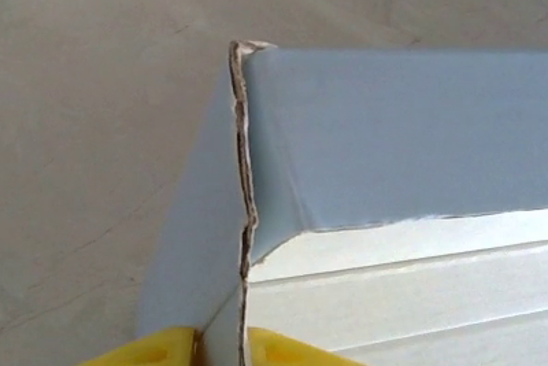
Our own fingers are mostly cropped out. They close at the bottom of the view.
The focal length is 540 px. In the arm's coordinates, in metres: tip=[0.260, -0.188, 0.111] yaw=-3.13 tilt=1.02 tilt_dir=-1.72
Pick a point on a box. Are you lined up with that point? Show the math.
Box: pixel (436, 217)
Where the gripper would land, going straight down: (215, 357)
Error right in the image: about 0.024 m
Error up in the image: about 0.014 m
Image right, in the arm's axes = (cos(yaw), sin(yaw)) = (cos(-3.13), sin(-3.13)) = (-1.000, -0.012)
Image up, in the arm's axes = (-sin(yaw), cos(yaw)) = (0.012, -1.000)
Move = error right * image right + error up * image up = 0.024 * (-1.000, -0.012) + 0.014 * (0.012, -1.000) = (-0.024, -0.014) m
Goal = tip + move = (0.260, -0.188) + (-0.024, -0.014) = (0.236, -0.202) m
Distance to move = sqrt((-0.024)^2 + (-0.014)^2) = 0.028 m
Lined up (within 0.02 m)? 0.028 >= 0.02, so no
